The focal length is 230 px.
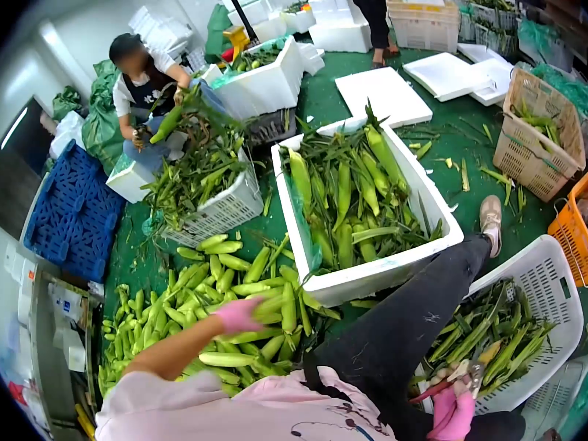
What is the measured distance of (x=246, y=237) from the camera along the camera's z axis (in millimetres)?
1114

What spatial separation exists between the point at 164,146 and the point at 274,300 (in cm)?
118.6

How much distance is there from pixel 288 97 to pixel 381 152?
74.9 cm

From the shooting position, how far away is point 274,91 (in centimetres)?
117.9

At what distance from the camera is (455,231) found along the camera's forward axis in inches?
18.93

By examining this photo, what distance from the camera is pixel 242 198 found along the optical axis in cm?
97.2

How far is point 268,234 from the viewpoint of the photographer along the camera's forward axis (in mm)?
1072

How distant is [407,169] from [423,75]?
102.8cm

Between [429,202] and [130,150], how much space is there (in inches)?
57.56

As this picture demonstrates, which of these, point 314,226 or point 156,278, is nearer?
point 314,226

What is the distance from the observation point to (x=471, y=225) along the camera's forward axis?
2.368 ft

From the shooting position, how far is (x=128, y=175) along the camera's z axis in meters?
1.11

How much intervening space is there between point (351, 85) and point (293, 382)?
152.6 centimetres

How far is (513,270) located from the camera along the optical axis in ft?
1.76

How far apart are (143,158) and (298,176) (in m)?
1.01

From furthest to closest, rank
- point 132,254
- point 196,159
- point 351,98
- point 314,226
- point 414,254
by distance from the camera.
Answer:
point 132,254 > point 351,98 > point 196,159 > point 314,226 > point 414,254

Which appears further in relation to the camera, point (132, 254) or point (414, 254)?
point (132, 254)

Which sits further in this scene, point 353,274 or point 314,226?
point 314,226

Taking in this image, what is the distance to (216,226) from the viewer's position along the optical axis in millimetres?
1096

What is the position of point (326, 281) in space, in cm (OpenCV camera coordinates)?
(7.7, 15.0, 53.4)

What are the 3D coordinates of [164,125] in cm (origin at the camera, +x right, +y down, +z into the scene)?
(-53.5, -38.3, 75.4)

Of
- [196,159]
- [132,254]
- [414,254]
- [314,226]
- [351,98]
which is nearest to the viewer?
[414,254]

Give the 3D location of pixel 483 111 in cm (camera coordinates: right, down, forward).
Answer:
(120.3, -70.0, 93.6)
